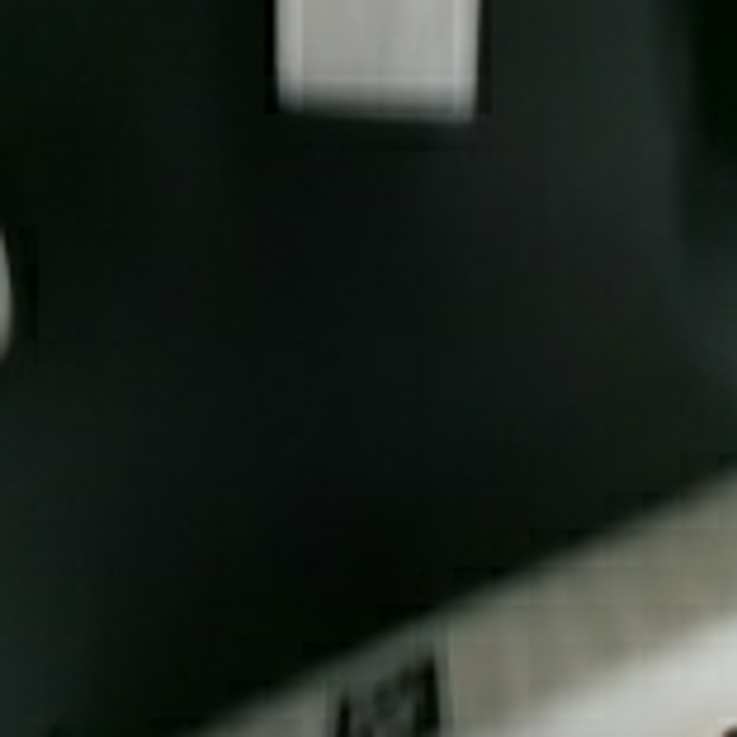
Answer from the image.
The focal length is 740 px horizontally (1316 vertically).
Tell me the distance from the viewpoint to the spot at pixel 536,361.
about 14.7 centimeters
distance from camera to the spot at pixel 663,536?
about 14.8 centimeters
From where this photo was taken, how far away is the spot at pixel 162,540?
about 15.3 centimeters
How much distance separates the camera from the spot at pixel 394,257?
about 14.5 centimeters
i need the depth for the spot at pixel 512,465
about 14.9 centimeters
Tell me how far into the scene the spot at pixel 7,540 sits, measured from the camera.
about 15.4 centimeters
What's the distance from my viewpoint to the spot at pixel 484,148?
about 14.2 centimeters
